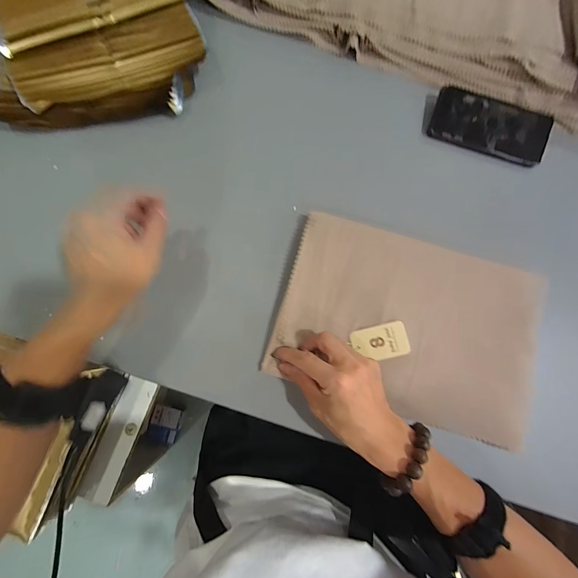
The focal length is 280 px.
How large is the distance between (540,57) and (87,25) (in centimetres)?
60.7

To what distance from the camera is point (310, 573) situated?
27.7 cm

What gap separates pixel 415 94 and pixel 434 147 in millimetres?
88

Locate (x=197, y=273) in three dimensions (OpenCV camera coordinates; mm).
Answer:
(-118, -20, 366)

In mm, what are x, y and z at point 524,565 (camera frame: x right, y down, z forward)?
(206, 242, 246)

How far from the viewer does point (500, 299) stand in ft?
1.081

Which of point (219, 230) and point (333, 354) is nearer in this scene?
point (333, 354)

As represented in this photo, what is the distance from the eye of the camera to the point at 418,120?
420 millimetres

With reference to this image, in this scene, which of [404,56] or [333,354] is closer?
[333,354]

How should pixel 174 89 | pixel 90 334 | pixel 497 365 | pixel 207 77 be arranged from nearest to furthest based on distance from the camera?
pixel 90 334, pixel 497 365, pixel 174 89, pixel 207 77

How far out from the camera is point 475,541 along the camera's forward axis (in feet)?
0.832

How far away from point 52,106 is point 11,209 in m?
0.145

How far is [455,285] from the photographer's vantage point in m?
0.340

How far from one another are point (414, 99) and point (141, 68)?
0.391 metres

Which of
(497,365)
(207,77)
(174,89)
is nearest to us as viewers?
(497,365)

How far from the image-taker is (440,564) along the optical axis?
0.294 m

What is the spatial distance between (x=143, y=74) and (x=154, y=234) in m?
0.261

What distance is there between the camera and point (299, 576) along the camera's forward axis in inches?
10.66

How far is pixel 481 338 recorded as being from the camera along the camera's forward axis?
0.334 metres

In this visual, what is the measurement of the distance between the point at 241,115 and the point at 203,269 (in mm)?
246

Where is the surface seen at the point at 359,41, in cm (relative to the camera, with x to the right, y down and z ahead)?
(10.5, -36.7, 41.7)

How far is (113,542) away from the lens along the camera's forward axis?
870 millimetres

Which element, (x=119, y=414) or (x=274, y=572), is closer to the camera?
(x=274, y=572)
